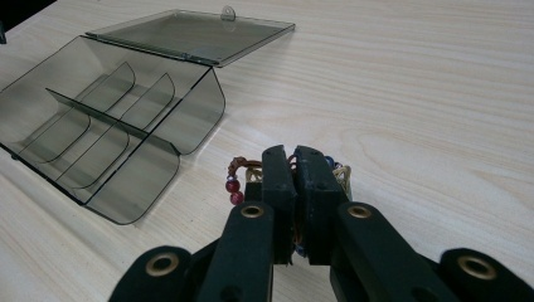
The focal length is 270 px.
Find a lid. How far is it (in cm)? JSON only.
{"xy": [203, 38], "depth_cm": 31.2}
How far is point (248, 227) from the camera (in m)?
0.060
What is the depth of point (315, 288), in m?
0.143
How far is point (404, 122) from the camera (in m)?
0.192
